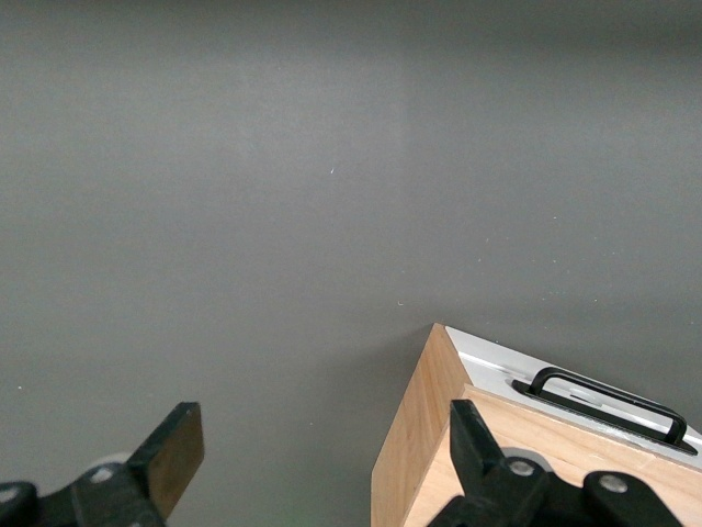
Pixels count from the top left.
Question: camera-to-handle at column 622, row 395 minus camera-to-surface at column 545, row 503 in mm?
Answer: about 347 millimetres

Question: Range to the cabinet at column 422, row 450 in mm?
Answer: about 452 millimetres

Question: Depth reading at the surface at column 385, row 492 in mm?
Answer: about 535 millimetres

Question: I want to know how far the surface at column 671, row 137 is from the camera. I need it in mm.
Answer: about 547 millimetres

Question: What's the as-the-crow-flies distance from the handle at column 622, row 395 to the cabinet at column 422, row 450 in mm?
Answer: about 218 millimetres

